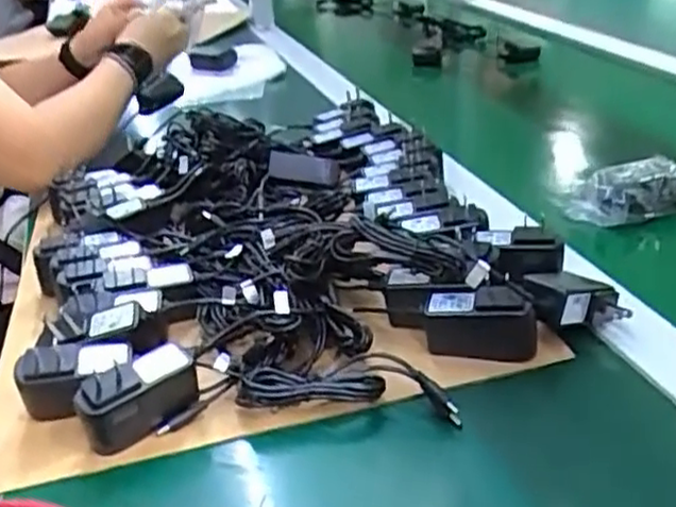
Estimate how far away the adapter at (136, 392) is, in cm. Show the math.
Endpoints: (79, 418), (196, 367)
Physical size ~ 7.8 cm
Size in the image = sqrt((196 - 79)**2 + (418 - 367)**2) = 128 px
Focal length ~ 740 px
Depth = focal length * physical size / size in the image = 740 * 7.8 / 128 = 45.1 cm
